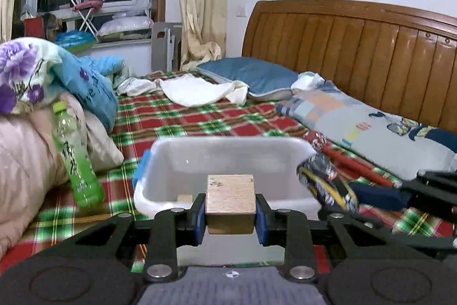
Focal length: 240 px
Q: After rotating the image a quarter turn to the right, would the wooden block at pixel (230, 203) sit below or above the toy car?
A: above
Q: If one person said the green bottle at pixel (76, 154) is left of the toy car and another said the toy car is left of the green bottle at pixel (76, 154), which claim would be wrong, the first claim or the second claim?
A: the second claim
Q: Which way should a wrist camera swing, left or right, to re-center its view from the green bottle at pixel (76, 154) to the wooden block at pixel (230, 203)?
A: right
